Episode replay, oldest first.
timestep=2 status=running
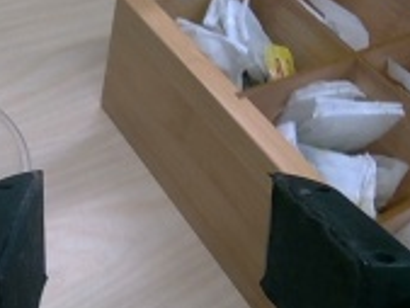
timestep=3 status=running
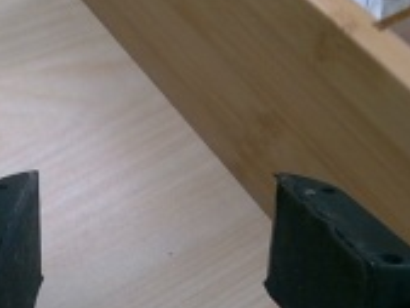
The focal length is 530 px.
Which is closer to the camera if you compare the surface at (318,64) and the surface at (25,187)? The surface at (25,187)
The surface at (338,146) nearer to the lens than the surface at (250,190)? Yes
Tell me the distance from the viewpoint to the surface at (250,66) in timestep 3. 174 mm
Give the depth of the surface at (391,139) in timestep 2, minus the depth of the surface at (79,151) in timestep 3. 63 mm
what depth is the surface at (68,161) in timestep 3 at 186 mm
